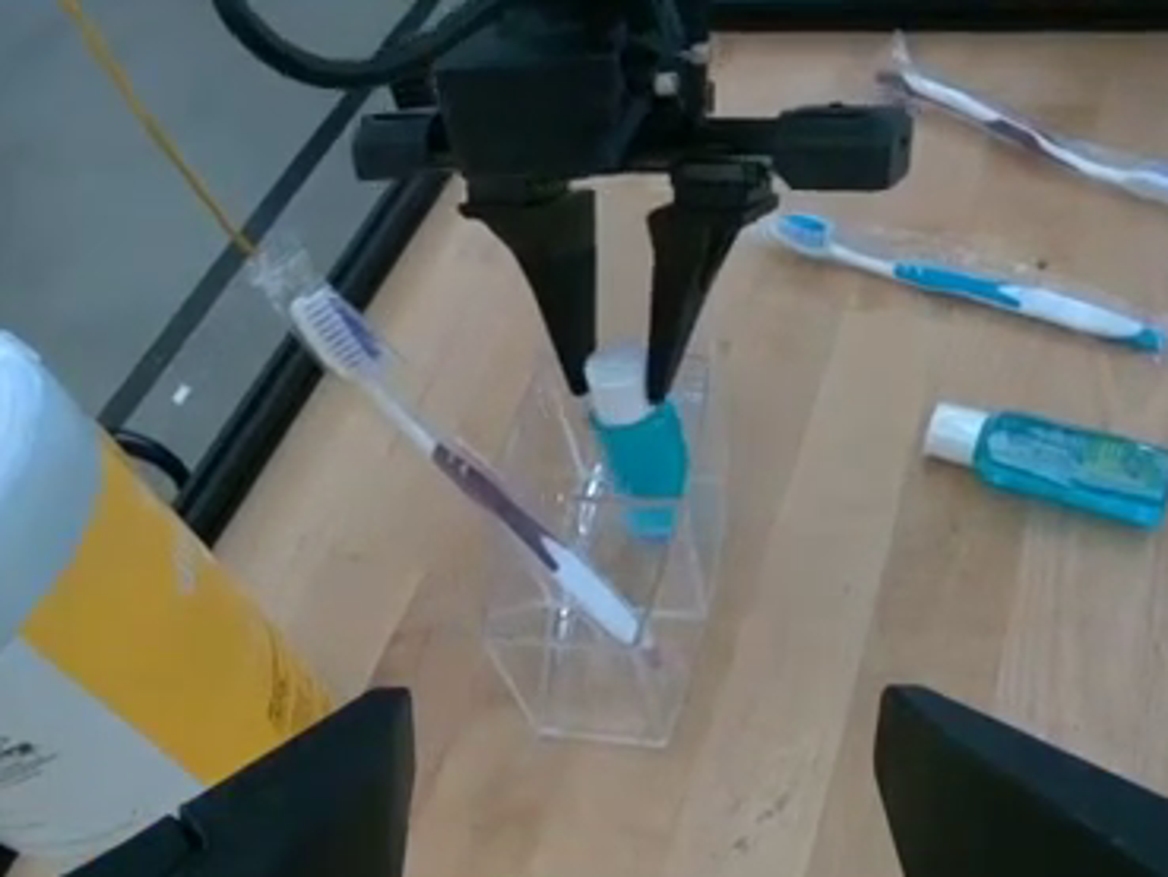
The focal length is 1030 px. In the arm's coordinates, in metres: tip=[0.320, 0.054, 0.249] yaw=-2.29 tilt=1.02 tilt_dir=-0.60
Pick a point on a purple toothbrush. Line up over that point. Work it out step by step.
Purple toothbrush: pixel (451, 460)
Going straight down, the gripper lands: below the picture
Gap right in the picture ≈ -0.074 m
Gap up in the picture ≈ 0.186 m
Picture right, in the arm's axes = (cos(yaw), sin(yaw)) = (cos(-2.29), sin(-2.29)) = (-0.659, -0.752)
Picture up, in the arm's axes = (-sin(yaw), cos(yaw)) = (0.752, -0.659)
Move = gap right × picture right + gap up × picture up = -0.074 × (-0.659, -0.752) + 0.186 × (0.752, -0.659) = (0.189, -0.067) m
Goal = tip + move = (0.320, 0.054) + (0.189, -0.067) = (0.509, -0.013) m
Length of the move = √(0.189² + (-0.067)²) = 0.201 m
Already lined up (within 0.02 m)? 0.201 ≥ 0.02, so no
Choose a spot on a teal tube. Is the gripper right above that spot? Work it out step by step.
Teal tube: pixel (640, 460)
Going straight down, the gripper lands: below the picture
Gap right in the picture ≈ -0.012 m
Gap up in the picture ≈ 0.210 m
Picture right, in the arm's axes = (cos(yaw), sin(yaw)) = (cos(-2.29), sin(-2.29)) = (-0.659, -0.752)
Picture up, in the arm's axes = (-sin(yaw), cos(yaw)) = (0.752, -0.659)
Move = gap right × picture right + gap up × picture up = -0.012 × (-0.659, -0.752) + 0.210 × (0.752, -0.659) = (0.166, -0.129) m
Goal = tip + move = (0.320, 0.054) + (0.166, -0.129) = (0.486, -0.075) m
Length of the move = √(0.166² + (-0.129)²) = 0.210 m
Lined up (within 0.02 m)? 0.210 ≥ 0.02, so no
